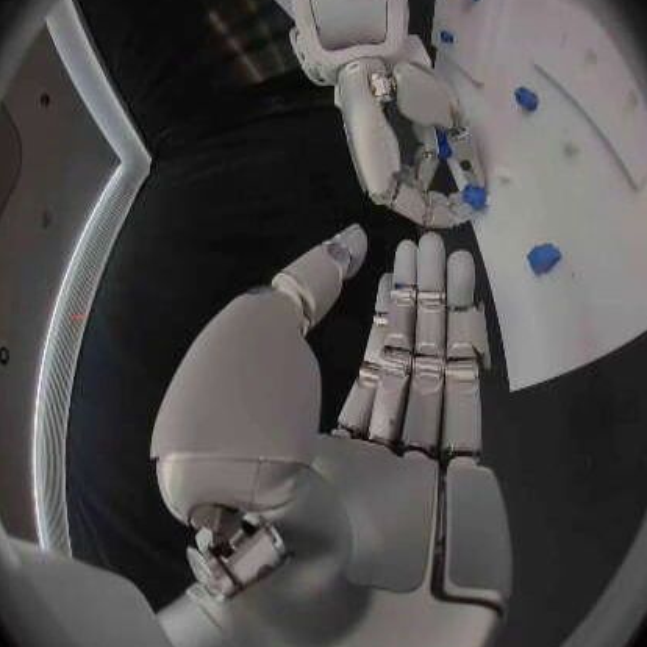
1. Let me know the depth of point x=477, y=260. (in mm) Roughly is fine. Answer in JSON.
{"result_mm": 226}
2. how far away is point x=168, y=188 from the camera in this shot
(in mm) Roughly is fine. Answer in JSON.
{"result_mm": 1008}
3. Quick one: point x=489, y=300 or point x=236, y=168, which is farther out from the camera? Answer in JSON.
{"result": "point x=236, y=168"}
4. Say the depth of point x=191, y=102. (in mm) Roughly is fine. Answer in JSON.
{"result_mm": 908}
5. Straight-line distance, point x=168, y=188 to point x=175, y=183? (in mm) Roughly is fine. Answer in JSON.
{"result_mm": 60}
